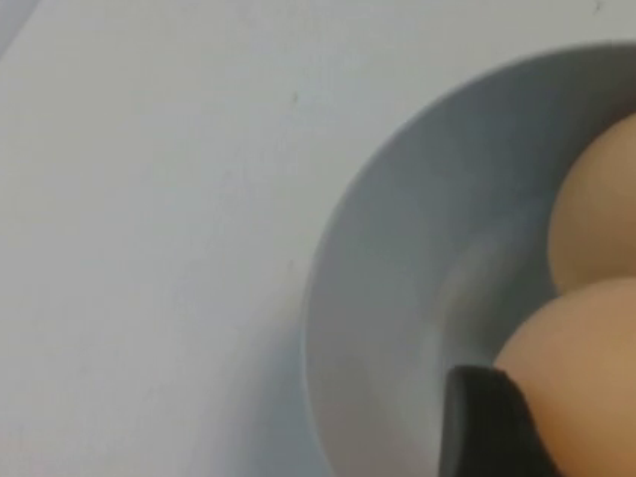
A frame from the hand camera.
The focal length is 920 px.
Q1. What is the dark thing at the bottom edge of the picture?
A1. Probably a gripper finger

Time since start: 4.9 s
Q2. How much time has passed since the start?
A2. 4.9 s

Q3. Less than 310 millimeters between the lens and the bowl at pixel (367,328)?
A3. yes

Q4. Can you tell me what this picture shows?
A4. A close-up of a grey bowl holding smooth, egg-like tan objects on a white surface, with a dark gripper finger at the bottom edge.

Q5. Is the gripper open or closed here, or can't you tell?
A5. Can't tell from this view

